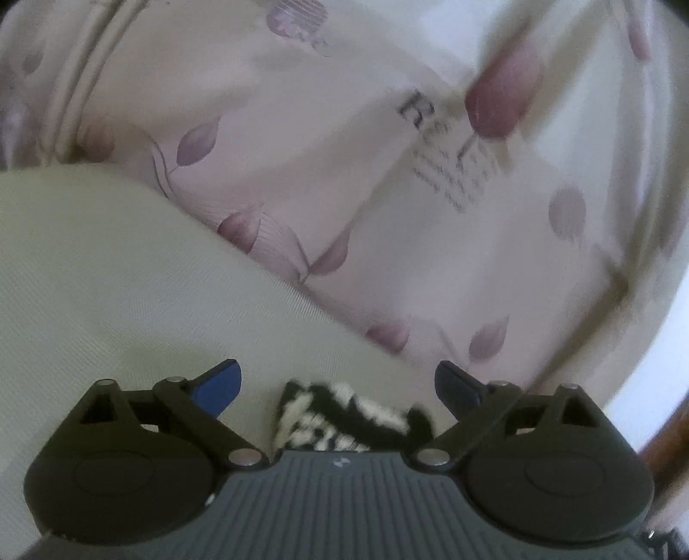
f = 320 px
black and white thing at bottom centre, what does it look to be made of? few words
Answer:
soft fabric
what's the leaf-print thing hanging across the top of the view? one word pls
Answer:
curtain
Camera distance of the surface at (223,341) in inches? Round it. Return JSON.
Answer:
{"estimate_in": 10}
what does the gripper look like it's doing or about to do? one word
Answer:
grasping
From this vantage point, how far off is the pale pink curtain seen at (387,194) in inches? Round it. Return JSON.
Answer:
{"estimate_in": 14}
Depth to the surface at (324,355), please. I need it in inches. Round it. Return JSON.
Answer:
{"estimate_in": 13}
